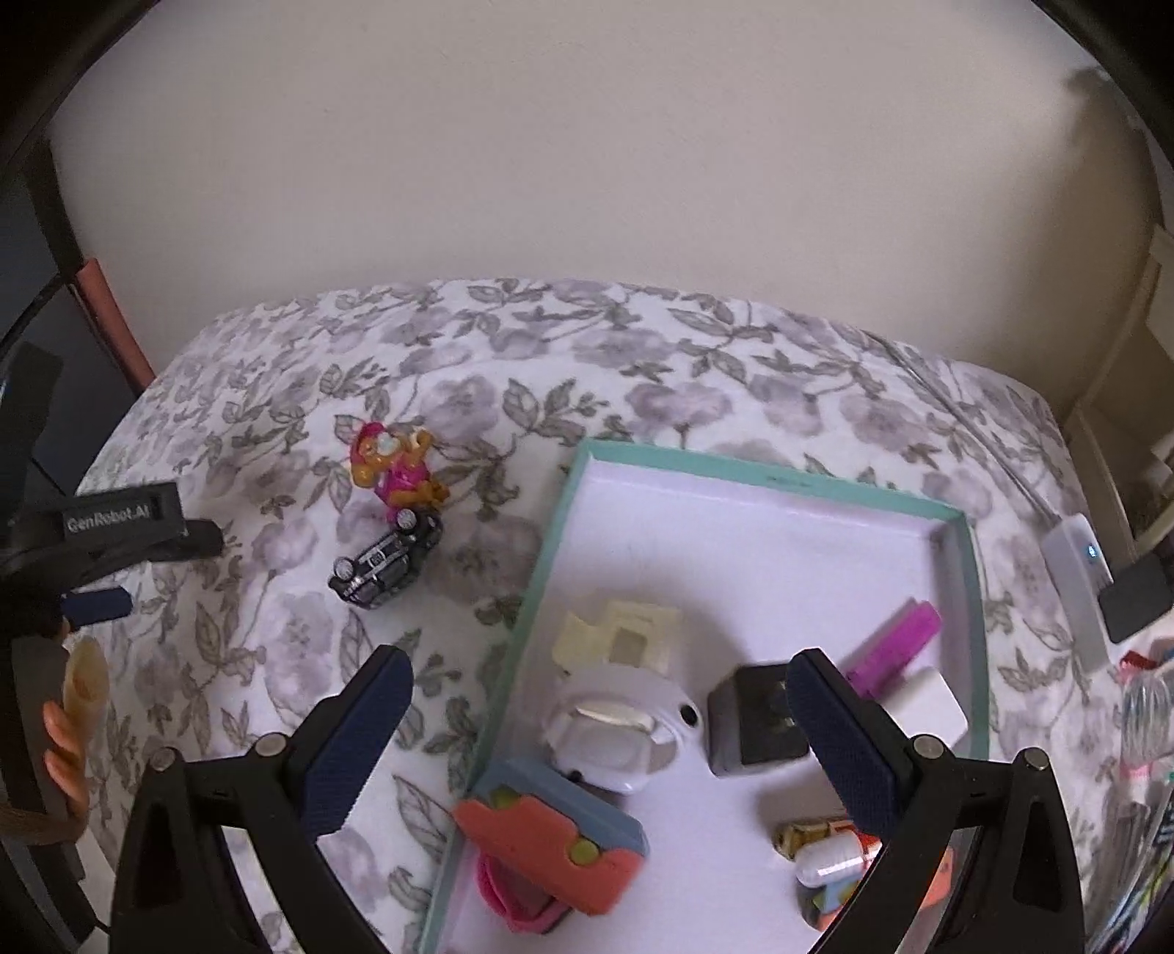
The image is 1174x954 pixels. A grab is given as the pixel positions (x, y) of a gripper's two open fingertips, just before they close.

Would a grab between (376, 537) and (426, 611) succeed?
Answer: Yes

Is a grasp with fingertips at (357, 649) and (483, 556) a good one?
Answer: No

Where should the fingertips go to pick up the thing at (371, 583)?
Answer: [[340, 612], [459, 524]]

